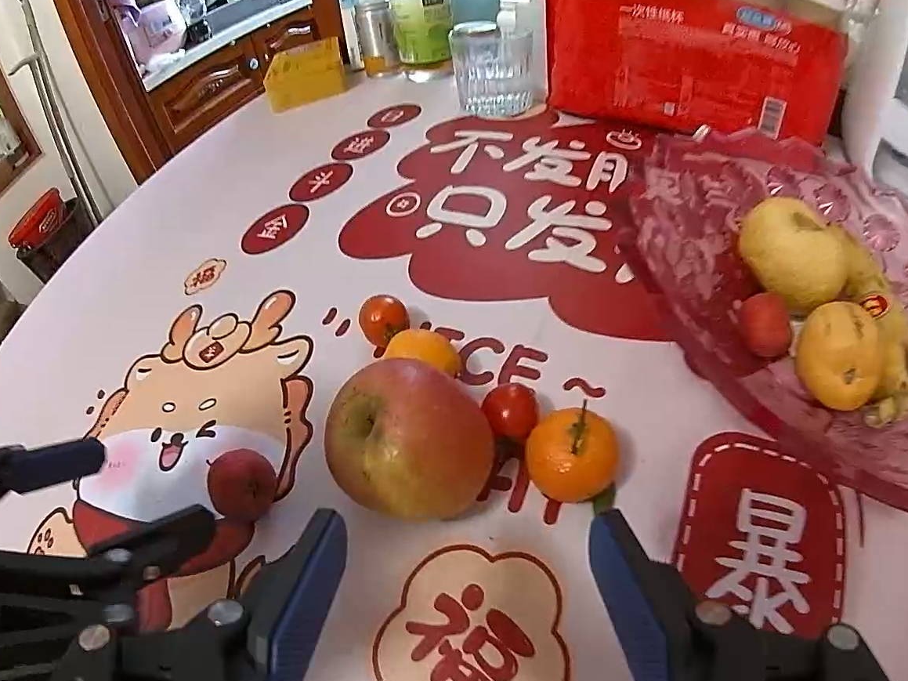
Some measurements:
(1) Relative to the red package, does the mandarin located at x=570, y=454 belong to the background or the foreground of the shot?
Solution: the foreground
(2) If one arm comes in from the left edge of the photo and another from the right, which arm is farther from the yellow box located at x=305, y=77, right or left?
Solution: right
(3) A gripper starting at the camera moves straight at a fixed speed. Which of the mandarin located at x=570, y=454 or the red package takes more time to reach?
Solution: the red package
